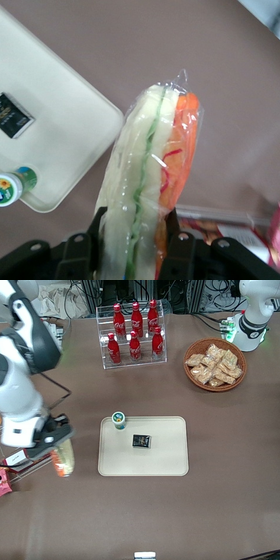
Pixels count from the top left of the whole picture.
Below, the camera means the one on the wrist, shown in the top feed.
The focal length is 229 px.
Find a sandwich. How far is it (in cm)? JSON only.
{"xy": [149, 173], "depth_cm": 14.1}
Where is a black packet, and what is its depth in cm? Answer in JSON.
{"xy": [8, 116], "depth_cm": 42.2}
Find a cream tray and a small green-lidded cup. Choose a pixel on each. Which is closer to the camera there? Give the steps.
Cream tray: pixel (62, 144), depth ≈ 46.1 cm
Small green-lidded cup: pixel (3, 191), depth ≈ 37.7 cm
Depths: 37.7 < 46.1
Closer to the camera: small green-lidded cup
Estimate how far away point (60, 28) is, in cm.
44.8
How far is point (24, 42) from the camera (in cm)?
44.4
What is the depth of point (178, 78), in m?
0.473
